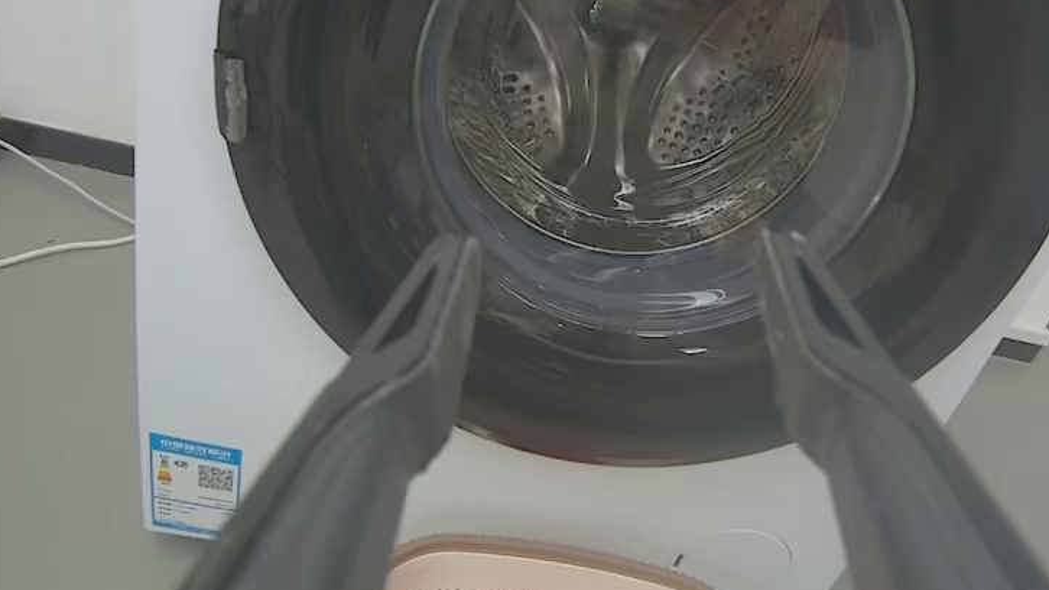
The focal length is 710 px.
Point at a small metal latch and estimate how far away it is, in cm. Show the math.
Pixel: (229, 68)
Edge pixels: (231, 58), (233, 141)
Span in pixels = √((233 - 231)² + (141 - 58)²) = 83 px
Actual span ≈ 4.5 cm
Distance from the camera = focal length · actual span / span in pixels = 710 · 4.5 / 83 = 38.5 cm
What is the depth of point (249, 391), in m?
0.510
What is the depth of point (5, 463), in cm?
61.7
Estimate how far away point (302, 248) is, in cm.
42.3
